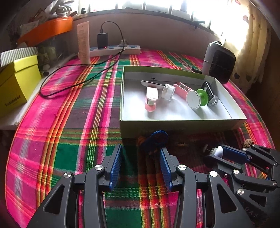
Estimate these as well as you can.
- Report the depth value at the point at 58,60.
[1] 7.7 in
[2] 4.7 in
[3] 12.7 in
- [3]
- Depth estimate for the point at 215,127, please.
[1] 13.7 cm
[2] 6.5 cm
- [1]
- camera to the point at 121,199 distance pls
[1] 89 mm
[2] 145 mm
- [1]
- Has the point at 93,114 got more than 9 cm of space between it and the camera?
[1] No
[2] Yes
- [2]
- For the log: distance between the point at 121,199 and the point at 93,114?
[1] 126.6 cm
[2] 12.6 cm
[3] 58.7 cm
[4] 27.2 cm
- [2]
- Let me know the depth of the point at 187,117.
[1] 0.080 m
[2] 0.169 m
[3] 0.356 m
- [2]
